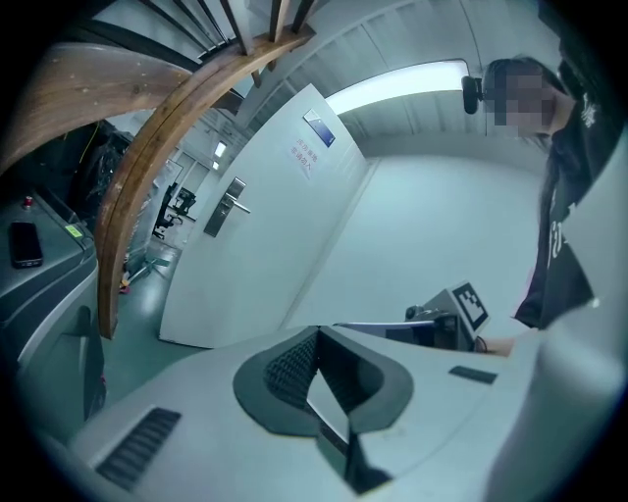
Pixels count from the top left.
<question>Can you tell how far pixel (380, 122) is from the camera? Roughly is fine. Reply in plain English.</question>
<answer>Along the camera's viewing axis, pixel (380, 122) is 1.21 m out.</answer>
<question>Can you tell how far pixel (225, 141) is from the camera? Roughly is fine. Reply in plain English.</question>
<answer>Along the camera's viewing axis, pixel (225, 141) is 2.64 m out.</answer>
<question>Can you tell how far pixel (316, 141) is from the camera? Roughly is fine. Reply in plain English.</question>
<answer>Along the camera's viewing axis, pixel (316, 141) is 0.89 m out.</answer>
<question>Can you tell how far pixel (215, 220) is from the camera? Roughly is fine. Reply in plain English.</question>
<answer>Along the camera's viewing axis, pixel (215, 220) is 0.69 m out.</answer>
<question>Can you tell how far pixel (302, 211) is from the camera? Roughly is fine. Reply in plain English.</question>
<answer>Along the camera's viewing axis, pixel (302, 211) is 1.01 m out.</answer>
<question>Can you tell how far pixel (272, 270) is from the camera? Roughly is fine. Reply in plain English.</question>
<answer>Along the camera's viewing axis, pixel (272, 270) is 1.00 m out.</answer>
